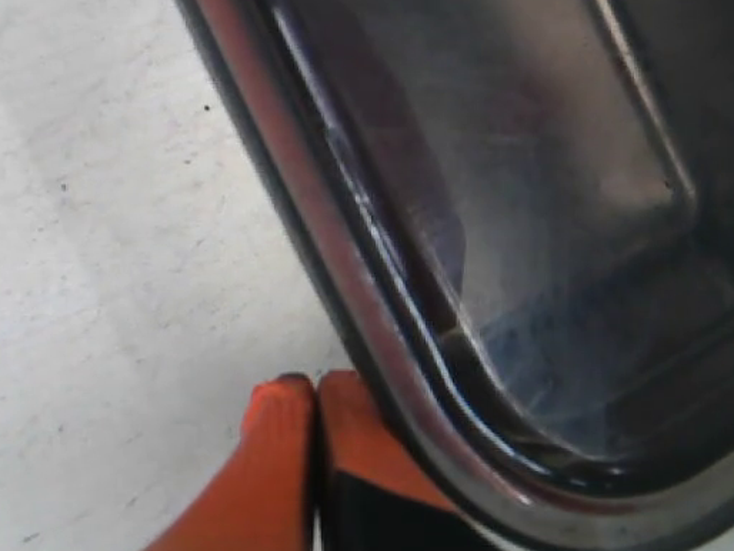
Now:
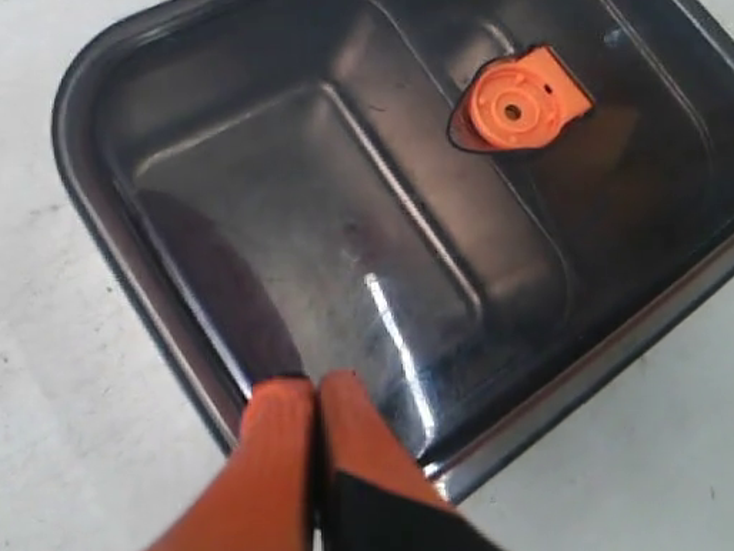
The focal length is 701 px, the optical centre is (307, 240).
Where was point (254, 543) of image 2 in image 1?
on the gripper
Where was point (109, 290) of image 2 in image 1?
[206, 109]
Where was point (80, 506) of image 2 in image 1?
[158, 390]
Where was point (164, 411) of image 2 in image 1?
[272, 280]
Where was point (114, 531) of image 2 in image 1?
[201, 427]
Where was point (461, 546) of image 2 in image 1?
on the gripper
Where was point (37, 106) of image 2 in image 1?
out of view
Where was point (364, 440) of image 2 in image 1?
on the gripper
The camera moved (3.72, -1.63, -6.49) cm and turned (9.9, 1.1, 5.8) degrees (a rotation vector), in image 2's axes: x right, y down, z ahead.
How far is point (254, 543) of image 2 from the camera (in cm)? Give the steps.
Same point in image 1: it moves with the camera, so can't triangulate
Estimated depth ≈ 7.0 cm
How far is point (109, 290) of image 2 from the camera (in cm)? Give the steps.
Same point in image 1: (206, 109)
Lens distortion: small
Corrected for the turn = (206, 109) rotated by (-9.9, -1.1, -5.8) degrees = (187, 243)
Shift in x = 187 - 109 = 78 px
Pixels from centre = 187 - 307 = -120 px
Depth = (focal length * move right - pixels from centre * move ahead) / shift = (701 * 3.72 - (-120) * (-6.49)) / 78 = (2607.72 - 778.8) / 78 = 1828.92 / 78 = 23.4 cm
